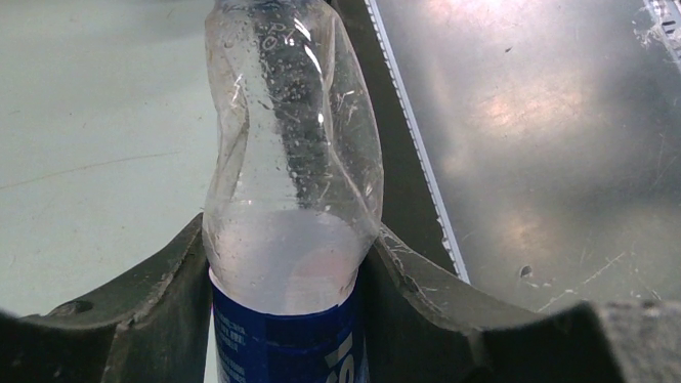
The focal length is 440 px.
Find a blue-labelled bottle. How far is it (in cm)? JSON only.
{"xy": [293, 208], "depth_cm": 9.4}
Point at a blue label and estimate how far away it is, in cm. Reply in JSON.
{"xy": [293, 365], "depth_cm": 10.1}
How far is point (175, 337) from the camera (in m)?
0.084
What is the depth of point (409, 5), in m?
0.481
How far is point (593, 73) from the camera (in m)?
0.485
